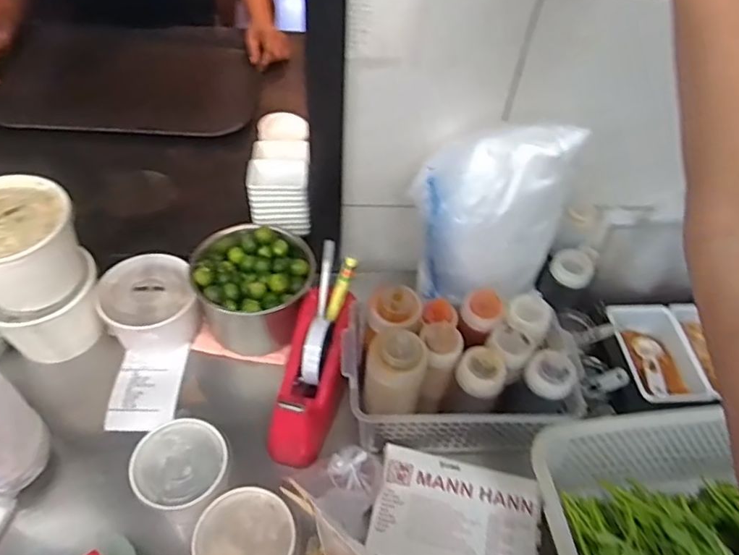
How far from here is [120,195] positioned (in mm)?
883

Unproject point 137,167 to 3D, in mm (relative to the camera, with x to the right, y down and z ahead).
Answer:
(-383, -182, 933)

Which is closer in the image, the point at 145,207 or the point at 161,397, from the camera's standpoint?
the point at 161,397

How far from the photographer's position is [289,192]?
0.783 m

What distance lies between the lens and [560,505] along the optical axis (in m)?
0.549

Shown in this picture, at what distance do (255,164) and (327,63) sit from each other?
0.219 m

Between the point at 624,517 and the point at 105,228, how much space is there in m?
0.773

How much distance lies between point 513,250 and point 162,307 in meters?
0.444

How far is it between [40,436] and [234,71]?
2.566ft

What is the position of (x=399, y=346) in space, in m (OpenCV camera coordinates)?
(0.030, 0.069, 0.568)

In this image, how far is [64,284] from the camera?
2.324 ft

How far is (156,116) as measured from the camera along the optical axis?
1071 millimetres

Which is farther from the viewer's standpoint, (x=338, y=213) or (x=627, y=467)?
(x=338, y=213)

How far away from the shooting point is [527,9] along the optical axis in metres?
0.597

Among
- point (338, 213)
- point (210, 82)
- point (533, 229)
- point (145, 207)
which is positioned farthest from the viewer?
point (210, 82)

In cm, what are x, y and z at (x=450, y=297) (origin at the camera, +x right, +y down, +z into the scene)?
(10.7, 2.6, 73.9)

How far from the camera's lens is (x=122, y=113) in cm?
105.5

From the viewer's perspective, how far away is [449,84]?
0.653 metres

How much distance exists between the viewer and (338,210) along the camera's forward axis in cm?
79.0

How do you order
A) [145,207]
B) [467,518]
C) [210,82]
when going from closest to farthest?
[467,518] < [145,207] < [210,82]

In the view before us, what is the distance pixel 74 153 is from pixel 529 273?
0.757 metres

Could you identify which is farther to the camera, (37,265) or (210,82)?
(210,82)

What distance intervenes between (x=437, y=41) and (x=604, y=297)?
0.410 m
